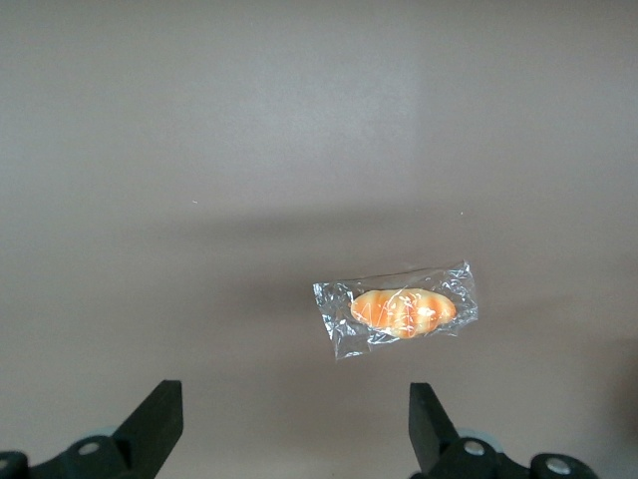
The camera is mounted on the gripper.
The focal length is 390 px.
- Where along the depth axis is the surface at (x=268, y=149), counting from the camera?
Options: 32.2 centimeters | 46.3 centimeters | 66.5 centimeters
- 46.3 centimeters
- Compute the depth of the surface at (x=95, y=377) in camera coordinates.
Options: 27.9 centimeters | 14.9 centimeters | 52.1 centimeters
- 52.1 centimeters
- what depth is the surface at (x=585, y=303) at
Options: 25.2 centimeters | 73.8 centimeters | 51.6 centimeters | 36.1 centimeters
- 51.6 centimeters
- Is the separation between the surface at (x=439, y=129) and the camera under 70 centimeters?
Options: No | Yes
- Yes
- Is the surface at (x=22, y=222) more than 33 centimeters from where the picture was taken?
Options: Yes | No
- Yes
